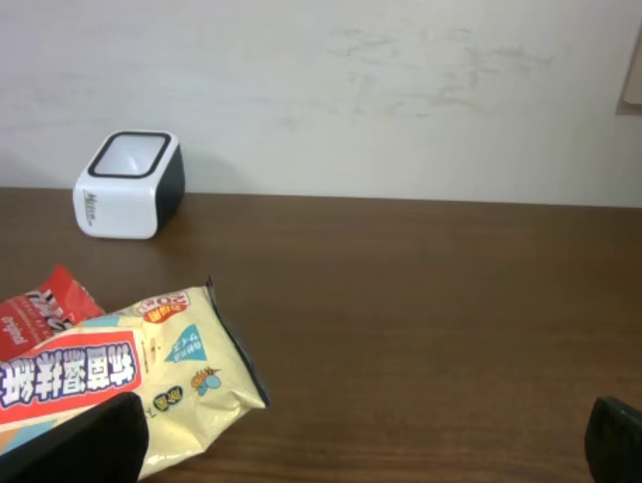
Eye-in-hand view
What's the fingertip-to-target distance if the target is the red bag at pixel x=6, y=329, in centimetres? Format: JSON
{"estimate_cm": 33.1}

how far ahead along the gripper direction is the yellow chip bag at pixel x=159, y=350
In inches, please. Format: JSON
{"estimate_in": 6.5}

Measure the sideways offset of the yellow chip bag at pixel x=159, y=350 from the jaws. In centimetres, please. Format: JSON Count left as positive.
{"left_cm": 13.3}

